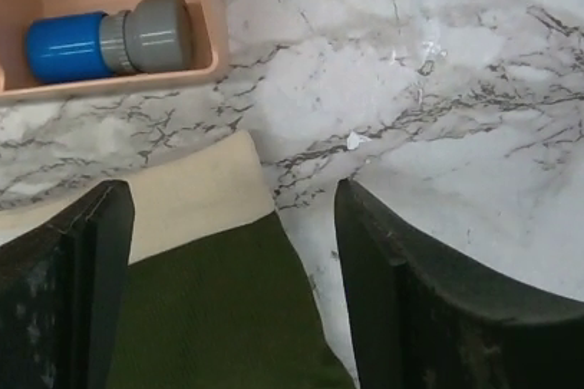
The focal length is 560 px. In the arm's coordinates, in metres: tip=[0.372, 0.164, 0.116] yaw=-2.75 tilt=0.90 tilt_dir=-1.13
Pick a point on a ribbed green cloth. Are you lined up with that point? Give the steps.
Ribbed green cloth: at (227, 375)
Going straight down, the gripper lands at: (260, 172)
Offset right in the picture ≈ -0.016 m
Offset up in the picture ≈ -0.089 m
Picture right, in the arm's axes = (cos(yaw), sin(yaw)) = (cos(-2.75), sin(-2.75)) = (-0.924, -0.382)
Picture up, in the arm's axes = (-sin(yaw), cos(yaw)) = (0.382, -0.924)
Move = offset right × picture right + offset up × picture up = -0.016 × (-0.924, -0.382) + (-0.089) × (0.382, -0.924) = (-0.019, 0.088) m
New position = tip + move = (0.372, 0.164) + (-0.019, 0.088) = (0.353, 0.252) m
Length of the move = √((-0.019)² + 0.088²) = 0.090 m
Lined up (within 0.02 m)? 0.090 ≥ 0.02, so no
